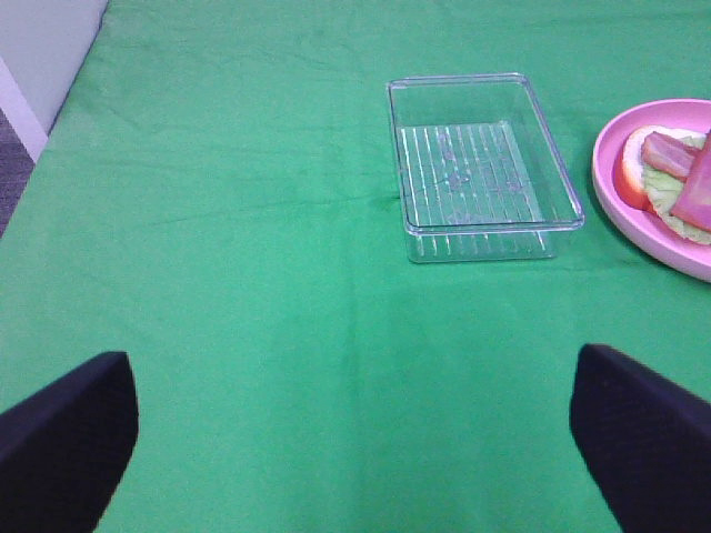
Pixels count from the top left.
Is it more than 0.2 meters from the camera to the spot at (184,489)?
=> Yes.
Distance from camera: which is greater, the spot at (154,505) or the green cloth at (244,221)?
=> green cloth at (244,221)
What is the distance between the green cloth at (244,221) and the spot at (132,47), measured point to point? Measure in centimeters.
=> 32.1
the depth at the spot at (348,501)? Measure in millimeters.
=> 334
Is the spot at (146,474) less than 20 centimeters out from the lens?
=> No.
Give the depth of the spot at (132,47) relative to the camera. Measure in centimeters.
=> 65.1
